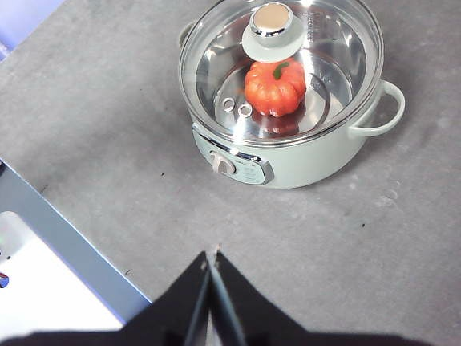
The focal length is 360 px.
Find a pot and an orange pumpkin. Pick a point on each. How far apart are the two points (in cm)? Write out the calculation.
Pot: pixel (301, 163), depth ≈ 42.3 cm
Orange pumpkin: pixel (275, 85), depth ≈ 46.0 cm
Offset across the image ≈ 10.5 cm
Depth offset = 46.0 − 42.3 = 3.7 cm
Total distance = √(offset across the image² + depth offset²) = √(10.5² + 3.7²) = 11.1 cm
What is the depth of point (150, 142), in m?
0.600
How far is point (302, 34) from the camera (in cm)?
40.4
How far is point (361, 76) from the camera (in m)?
0.429
